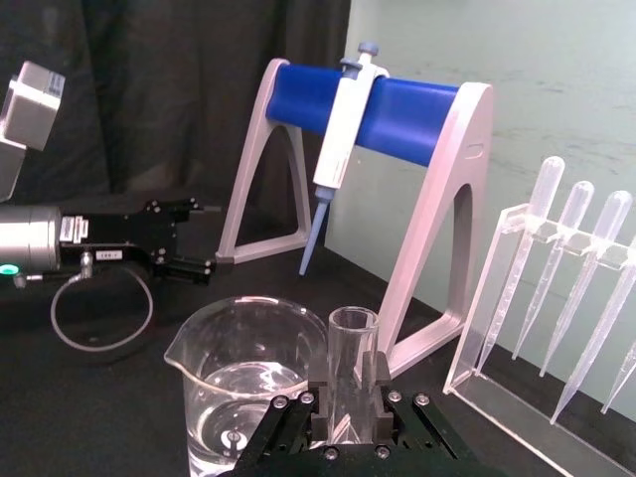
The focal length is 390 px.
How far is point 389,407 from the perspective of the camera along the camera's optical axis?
0.452 ft

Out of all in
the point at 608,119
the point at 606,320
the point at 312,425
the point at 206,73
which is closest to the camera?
the point at 312,425

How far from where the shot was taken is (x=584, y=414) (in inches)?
14.41

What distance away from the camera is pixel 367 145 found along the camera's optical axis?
1.264 ft

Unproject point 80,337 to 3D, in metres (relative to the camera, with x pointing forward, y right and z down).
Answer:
(0.394, -0.240, 0.100)

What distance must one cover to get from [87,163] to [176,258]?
0.469m

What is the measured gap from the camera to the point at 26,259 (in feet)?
1.047

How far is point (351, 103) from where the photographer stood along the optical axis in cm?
36.5

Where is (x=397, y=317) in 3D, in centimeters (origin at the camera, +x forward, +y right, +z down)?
(35.4, 7.2, 7.1)

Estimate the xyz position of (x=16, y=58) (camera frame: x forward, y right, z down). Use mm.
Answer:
(580, -449, -271)

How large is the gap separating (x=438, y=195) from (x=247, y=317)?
0.590ft

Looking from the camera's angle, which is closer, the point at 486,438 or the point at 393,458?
the point at 393,458

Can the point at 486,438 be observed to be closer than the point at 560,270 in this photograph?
Yes

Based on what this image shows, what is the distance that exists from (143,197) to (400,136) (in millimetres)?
584

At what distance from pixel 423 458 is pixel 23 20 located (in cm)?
75.3

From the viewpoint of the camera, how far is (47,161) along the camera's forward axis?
665 mm

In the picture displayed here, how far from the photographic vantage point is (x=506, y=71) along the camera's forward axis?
0.656m

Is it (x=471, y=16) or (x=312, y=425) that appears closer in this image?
(x=312, y=425)

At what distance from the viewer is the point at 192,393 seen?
0.219 metres

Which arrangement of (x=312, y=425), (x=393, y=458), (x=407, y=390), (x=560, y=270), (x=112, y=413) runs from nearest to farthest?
1. (x=393, y=458)
2. (x=312, y=425)
3. (x=112, y=413)
4. (x=407, y=390)
5. (x=560, y=270)

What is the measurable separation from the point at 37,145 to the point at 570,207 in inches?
14.82

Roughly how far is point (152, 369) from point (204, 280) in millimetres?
97

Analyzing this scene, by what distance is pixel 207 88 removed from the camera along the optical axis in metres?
0.780
